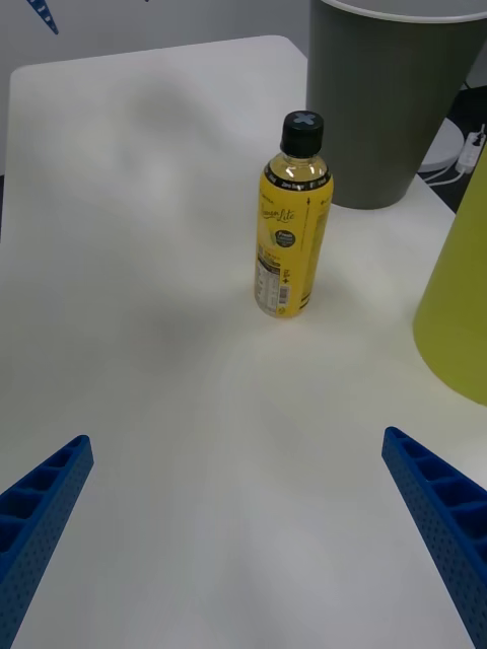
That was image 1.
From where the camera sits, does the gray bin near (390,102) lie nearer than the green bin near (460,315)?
No.

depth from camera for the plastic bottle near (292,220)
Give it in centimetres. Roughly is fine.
The distance between the camera and the plastic bottle near (292,220) comes out to 33 centimetres.

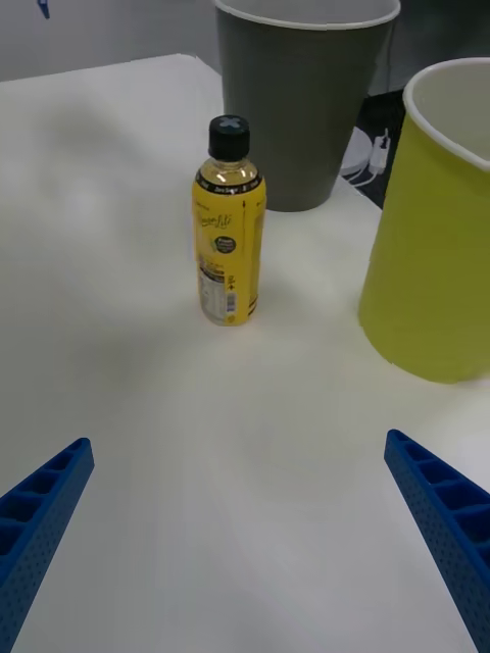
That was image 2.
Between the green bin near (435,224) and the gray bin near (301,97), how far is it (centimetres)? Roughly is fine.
A straight line from the gray bin near (301,97) to the green bin near (435,224) would be 24 centimetres long.

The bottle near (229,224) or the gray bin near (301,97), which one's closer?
Between the gray bin near (301,97) and the bottle near (229,224), the one closer to the camera is the bottle.

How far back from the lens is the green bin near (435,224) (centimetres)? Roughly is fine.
Relative to the camera, the green bin near (435,224) sits at a depth of 29 centimetres.

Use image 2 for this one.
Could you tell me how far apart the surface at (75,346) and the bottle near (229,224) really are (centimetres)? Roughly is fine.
A straight line from the surface at (75,346) to the bottle near (229,224) would be 21 centimetres long.

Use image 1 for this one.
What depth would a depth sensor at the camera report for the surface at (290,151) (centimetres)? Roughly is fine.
The z-distance from the camera to the surface at (290,151) is 30 centimetres.

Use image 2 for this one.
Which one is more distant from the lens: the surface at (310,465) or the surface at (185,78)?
Of the surface at (310,465) and the surface at (185,78), the one farther from the camera is the surface at (185,78).

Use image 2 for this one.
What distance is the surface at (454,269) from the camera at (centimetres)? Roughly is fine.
From the lens, the surface at (454,269) is about 30 centimetres away.

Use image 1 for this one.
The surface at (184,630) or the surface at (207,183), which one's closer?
Of the surface at (207,183) and the surface at (184,630), nearest the camera position is the surface at (184,630).

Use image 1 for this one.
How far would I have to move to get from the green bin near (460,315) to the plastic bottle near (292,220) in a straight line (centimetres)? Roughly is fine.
Measured point to point, the green bin near (460,315) and the plastic bottle near (292,220) are 17 centimetres apart.

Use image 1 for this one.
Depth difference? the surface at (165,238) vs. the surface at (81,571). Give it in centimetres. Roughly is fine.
The surface at (165,238) is farther from the camera than the surface at (81,571) by 22 centimetres.

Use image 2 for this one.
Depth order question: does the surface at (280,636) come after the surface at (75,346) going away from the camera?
No.

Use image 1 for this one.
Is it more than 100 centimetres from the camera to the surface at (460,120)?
Yes.

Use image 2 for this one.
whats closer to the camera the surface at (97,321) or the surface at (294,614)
Of the surface at (97,321) and the surface at (294,614), the lower depth value goes to the surface at (294,614).

